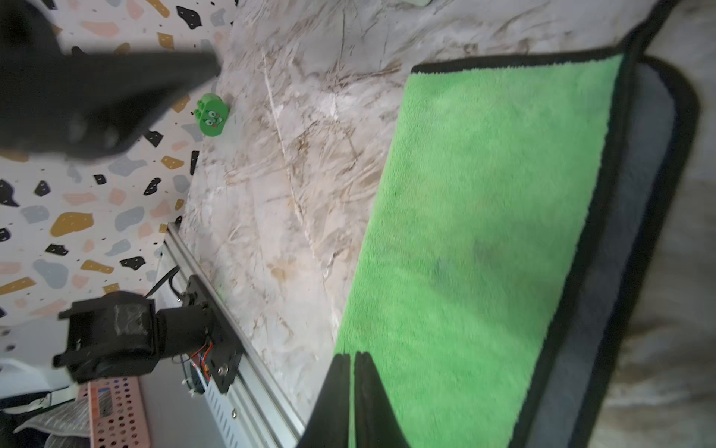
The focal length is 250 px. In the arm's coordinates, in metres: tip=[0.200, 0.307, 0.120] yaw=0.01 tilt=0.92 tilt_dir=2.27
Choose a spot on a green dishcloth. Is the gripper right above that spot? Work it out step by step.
Green dishcloth: pixel (476, 224)
Going straight down, the gripper lands at: (448, 326)
Gap right in the image ≈ 0.023 m
Gap up in the image ≈ 0.064 m
Image right, in the arm's axes = (cos(yaw), sin(yaw)) = (cos(0.01), sin(0.01)) = (1.000, 0.010)
Image up, in the arm's axes = (-sin(yaw), cos(yaw)) = (-0.010, 1.000)
Move = gap right * image right + gap up * image up = 0.023 * (1.000, 0.010) + 0.064 * (-0.010, 1.000) = (0.022, 0.064) m
Target = tip + move = (0.200, 0.307) + (0.022, 0.064) = (0.222, 0.371) m
Length of the move = sqrt(0.022^2 + 0.064^2) = 0.068 m
Lined up (within 0.02 m)? 0.068 >= 0.02, so no
